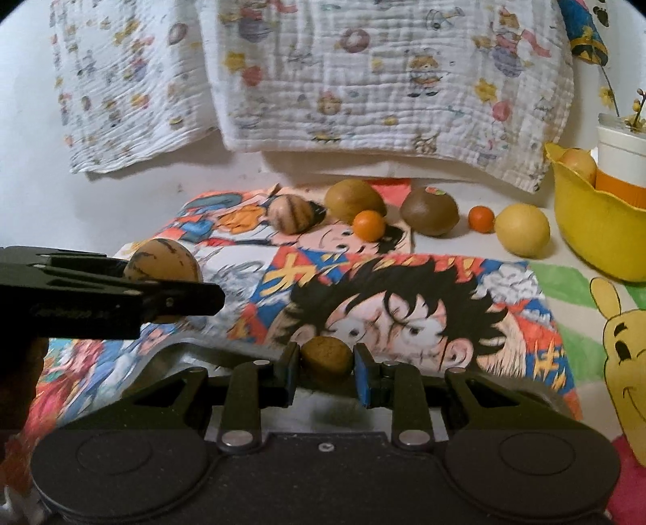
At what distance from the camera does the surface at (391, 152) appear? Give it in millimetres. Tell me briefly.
In this image, the depth of the surface at (391, 152) is roughly 357mm.
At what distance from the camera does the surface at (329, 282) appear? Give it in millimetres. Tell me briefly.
In this image, the depth of the surface at (329, 282) is roughly 281mm.
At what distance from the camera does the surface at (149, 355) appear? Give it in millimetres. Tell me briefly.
In this image, the depth of the surface at (149, 355) is roughly 212mm.
